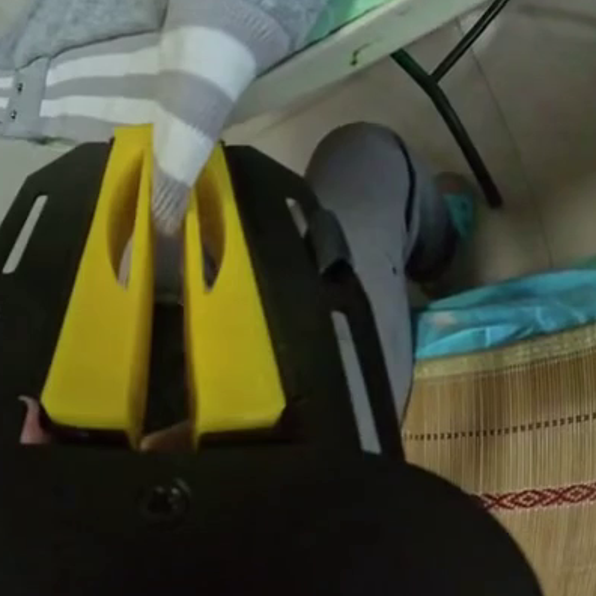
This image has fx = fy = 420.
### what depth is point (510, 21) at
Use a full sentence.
The distance from the camera to point (510, 21) comes out to 88cm.

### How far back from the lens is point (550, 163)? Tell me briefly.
Point (550, 163) is at a depth of 83cm.

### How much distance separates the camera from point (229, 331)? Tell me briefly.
The z-distance from the camera to point (229, 331) is 7cm.

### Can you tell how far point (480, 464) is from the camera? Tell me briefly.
Point (480, 464) lies at roughly 39cm from the camera.

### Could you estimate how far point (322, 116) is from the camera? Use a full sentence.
From where the picture was taken, point (322, 116) is about 123cm away.

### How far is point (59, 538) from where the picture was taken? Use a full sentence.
Seen from the camera, point (59, 538) lies at a depth of 4cm.

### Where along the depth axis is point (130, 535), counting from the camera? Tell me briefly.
The distance from the camera to point (130, 535) is 5cm.

